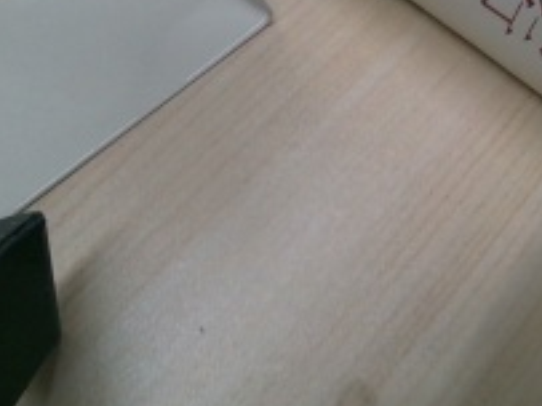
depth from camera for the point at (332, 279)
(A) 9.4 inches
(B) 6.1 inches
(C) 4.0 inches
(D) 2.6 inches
(C)
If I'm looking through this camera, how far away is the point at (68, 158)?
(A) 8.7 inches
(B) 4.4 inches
(B)
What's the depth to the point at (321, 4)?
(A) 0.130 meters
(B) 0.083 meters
(A)
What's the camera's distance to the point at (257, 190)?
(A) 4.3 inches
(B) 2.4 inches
(A)
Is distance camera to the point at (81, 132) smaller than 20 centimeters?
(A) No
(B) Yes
(B)
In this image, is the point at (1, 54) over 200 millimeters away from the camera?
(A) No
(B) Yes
(A)
